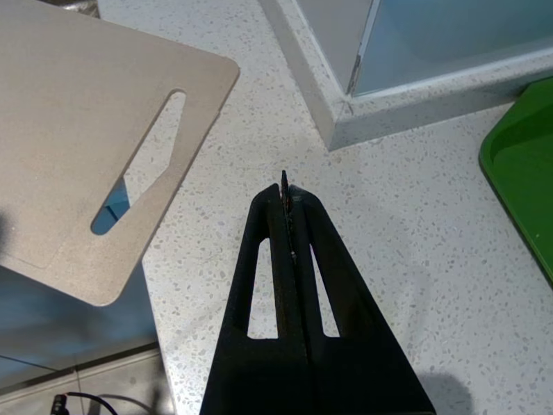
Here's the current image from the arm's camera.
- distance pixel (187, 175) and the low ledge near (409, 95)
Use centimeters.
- Straight line: 18.9 cm.
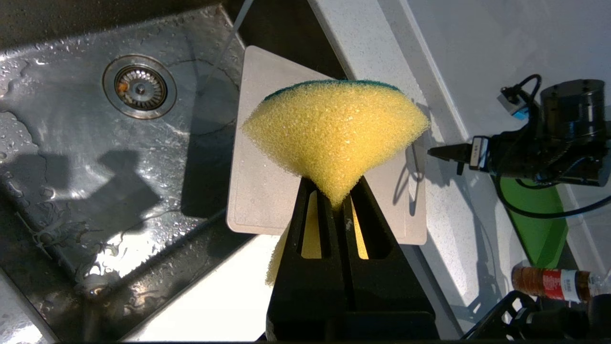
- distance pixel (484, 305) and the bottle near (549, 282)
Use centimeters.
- Straight line: 16.1 cm.
